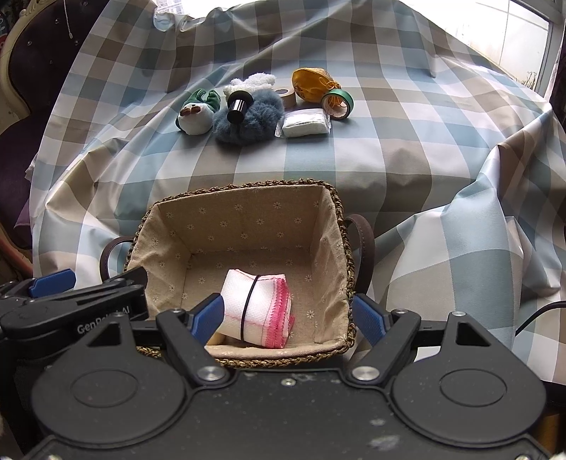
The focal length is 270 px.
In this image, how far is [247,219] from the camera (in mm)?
318

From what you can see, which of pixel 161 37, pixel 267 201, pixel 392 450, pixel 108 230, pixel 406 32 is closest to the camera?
pixel 392 450

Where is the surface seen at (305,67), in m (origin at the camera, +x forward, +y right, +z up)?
(0.500, 0.036, 0.369)

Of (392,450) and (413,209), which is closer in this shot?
(392,450)

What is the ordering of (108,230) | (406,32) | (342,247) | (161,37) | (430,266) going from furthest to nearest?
(161,37), (406,32), (108,230), (342,247), (430,266)

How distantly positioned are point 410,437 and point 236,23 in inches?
30.03

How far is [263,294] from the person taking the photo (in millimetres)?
254

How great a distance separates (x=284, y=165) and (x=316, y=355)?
22.1 centimetres

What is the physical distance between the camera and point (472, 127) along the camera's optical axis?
338 millimetres

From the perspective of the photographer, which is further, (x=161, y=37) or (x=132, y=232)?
(x=161, y=37)

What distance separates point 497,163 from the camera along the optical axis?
22.3cm

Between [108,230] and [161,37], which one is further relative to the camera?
[161,37]

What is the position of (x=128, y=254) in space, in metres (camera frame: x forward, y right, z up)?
(0.262, -0.183, -0.024)

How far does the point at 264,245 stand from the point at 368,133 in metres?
0.211

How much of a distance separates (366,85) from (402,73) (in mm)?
127

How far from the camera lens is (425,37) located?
47.6 cm

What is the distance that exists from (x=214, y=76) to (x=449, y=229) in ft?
1.867

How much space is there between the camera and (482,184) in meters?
0.197

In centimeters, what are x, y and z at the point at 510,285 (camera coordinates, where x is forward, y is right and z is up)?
(15.0, 17.4, -4.0)

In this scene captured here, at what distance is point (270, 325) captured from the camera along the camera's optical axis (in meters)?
0.237

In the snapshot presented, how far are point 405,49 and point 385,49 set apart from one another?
0.184ft

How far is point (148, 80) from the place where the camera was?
0.551 metres

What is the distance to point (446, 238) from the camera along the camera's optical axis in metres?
0.195
